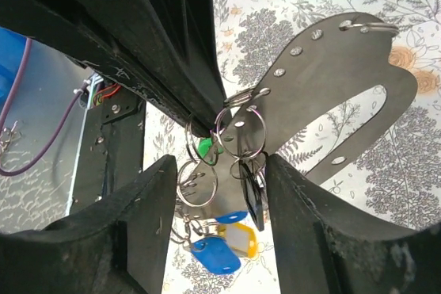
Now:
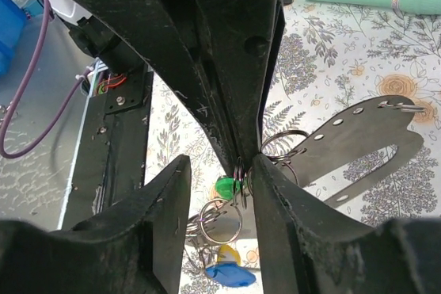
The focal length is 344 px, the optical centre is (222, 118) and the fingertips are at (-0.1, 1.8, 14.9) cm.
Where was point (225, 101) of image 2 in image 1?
[135, 56]
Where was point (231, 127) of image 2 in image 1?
[160, 83]
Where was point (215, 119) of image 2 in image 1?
[139, 78]
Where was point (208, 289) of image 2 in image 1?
[210, 292]
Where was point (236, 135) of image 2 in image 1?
[171, 90]
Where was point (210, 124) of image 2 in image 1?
[139, 86]
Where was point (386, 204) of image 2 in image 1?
[392, 184]
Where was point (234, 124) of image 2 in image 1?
[161, 79]
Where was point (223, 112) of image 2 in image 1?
[141, 69]
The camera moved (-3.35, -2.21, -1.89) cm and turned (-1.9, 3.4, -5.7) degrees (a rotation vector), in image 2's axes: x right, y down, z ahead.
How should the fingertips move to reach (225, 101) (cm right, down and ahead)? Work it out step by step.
In image 1: (135, 56)
Lens distortion: small
With the camera's turn undone = (135, 56) rotated by (1.9, -3.4, 5.7) degrees = (120, 33)
Shift in x = 120 - 225 = -105 px
Pixels from centre = 120 - 222 = -102 px
Depth = (focal length * move right - pixels from centre * move ahead) / shift = (344 * (-3.35) - (-102) * (-1.89)) / (-105) = (-1152.4 - 192.78) / (-105) = -1345.18 / (-105) = 12.8 cm
Right of the camera = (x - centre x) * depth / focal length = (225 - 222) * 12.8 / 344 = 0.1 cm
Down from the camera = (y - centre y) * depth / focal length = (101 - 118) * 12.8 / 344 = -0.6 cm
Offset = (right, down, depth) - fingertips = (0.1, -0.6, 12.8) - (-0.1, 1.8, 14.9) = (0.2, -2.4, -2.1) cm
Between the fingers? no
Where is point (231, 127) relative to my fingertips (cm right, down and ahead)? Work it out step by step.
In image 1: (160, 83)
Lens distortion: small
With the camera's turn undone = (160, 83) rotated by (1.9, -3.4, 5.7) degrees = (143, 64)
Shift in x = 143 - 231 = -88 px
Pixels from centre = 143 - 222 = -79 px
Depth = (focal length * move right - pixels from centre * move ahead) / shift = (344 * (-3.35) - (-79) * (-1.89)) / (-88) = (-1152.4 - 149.31) / (-88) = -1301.71 / (-88) = 14.8 cm
Right of the camera = (x - centre x) * depth / focal length = (231 - 222) * 14.8 / 344 = 0.4 cm
Down from the camera = (y - centre y) * depth / focal length = (127 - 118) * 14.8 / 344 = 0.4 cm
Offset = (right, down, depth) - fingertips = (0.4, 0.4, 14.8) - (-0.1, 1.8, 14.9) = (0.5, -1.4, -0.1) cm
Between the fingers? maybe
